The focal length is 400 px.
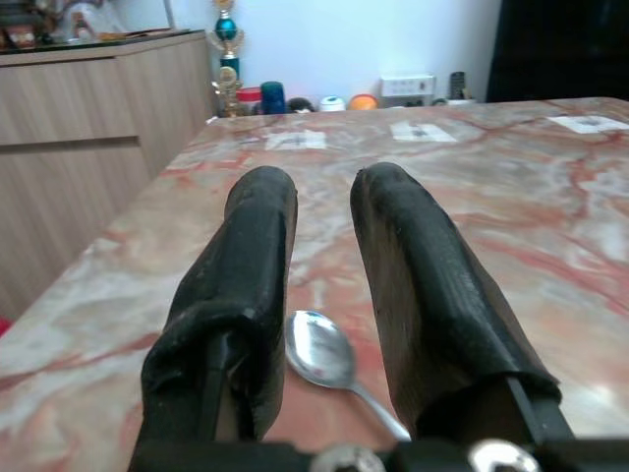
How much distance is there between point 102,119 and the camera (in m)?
0.81

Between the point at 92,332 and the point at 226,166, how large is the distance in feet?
1.18

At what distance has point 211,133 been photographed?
788 mm

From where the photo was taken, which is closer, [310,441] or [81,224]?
[310,441]

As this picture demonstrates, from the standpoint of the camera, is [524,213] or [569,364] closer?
[569,364]

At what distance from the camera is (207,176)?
1.876ft

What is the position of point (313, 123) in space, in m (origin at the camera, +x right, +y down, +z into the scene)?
(-0.002, -0.226, 0.816)

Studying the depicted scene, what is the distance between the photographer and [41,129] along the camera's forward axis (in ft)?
2.71

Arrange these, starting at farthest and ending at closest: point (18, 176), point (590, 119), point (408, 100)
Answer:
1. point (408, 100)
2. point (18, 176)
3. point (590, 119)

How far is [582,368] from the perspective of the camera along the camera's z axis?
0.24 m

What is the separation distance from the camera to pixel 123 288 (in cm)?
34.2

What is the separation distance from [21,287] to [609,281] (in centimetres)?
124.7

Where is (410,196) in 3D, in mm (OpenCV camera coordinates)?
(20, -8, 82)

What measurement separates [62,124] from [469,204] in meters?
0.82

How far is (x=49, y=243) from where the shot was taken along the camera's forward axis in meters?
0.97

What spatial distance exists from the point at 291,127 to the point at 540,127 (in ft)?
1.50

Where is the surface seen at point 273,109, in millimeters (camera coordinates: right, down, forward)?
(-98, -302, 966)

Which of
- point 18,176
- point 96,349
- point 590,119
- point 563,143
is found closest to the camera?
point 96,349

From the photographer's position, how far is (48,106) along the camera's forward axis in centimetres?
80.3

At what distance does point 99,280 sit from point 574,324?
1.247ft

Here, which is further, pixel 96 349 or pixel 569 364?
pixel 96 349

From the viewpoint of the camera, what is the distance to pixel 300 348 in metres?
0.25

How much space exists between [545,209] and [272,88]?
71.4cm
